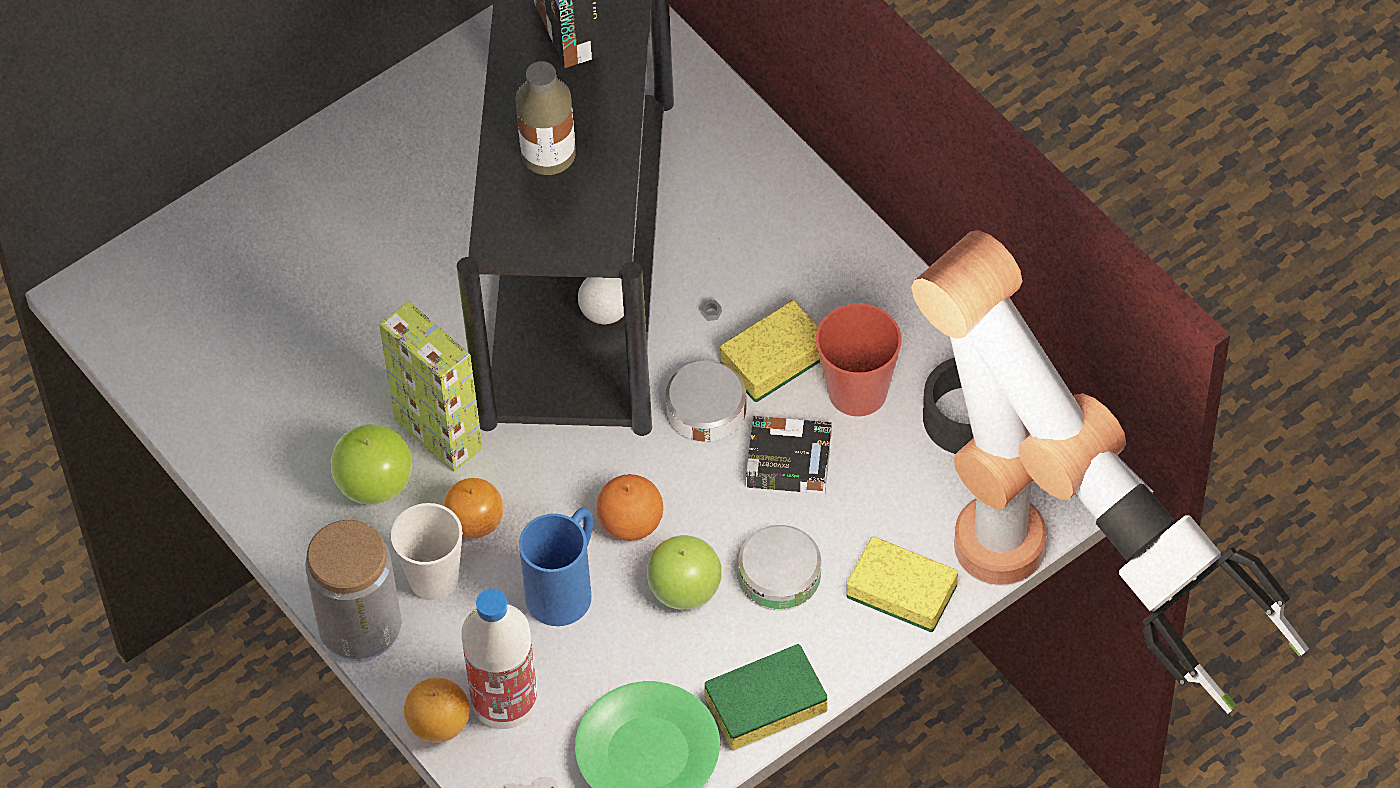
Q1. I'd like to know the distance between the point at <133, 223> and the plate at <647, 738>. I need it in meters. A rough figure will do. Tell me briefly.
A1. Approximately 0.9 metres.

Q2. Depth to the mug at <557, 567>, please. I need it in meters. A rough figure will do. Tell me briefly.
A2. 4.1 metres or so.

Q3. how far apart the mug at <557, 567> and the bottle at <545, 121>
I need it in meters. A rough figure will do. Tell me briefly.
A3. Somewhere around 0.5 metres.

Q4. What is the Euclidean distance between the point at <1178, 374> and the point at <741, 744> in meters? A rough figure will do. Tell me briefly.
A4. Straight line: 0.6 metres.

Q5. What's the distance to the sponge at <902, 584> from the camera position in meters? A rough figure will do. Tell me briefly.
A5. Roughly 4.1 metres.

